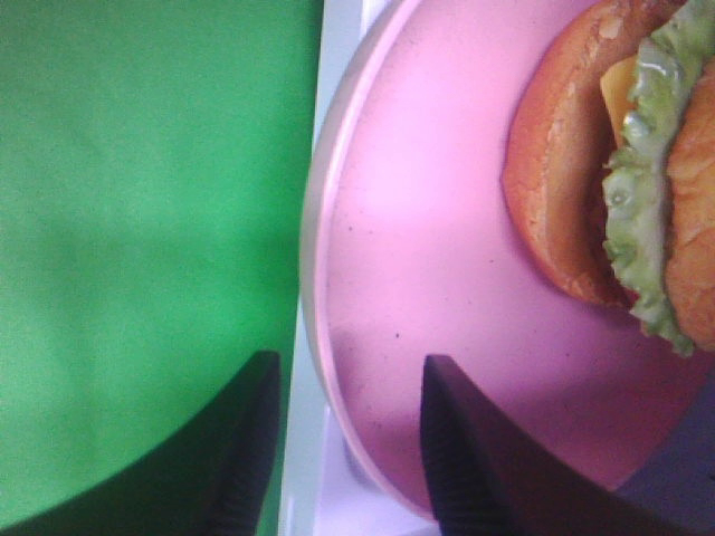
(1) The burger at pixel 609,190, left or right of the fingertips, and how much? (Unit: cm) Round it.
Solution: 7 to the right
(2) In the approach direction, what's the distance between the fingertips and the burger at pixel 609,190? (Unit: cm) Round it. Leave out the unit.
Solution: 5
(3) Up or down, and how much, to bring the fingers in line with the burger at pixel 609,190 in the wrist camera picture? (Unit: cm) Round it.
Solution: 3 up
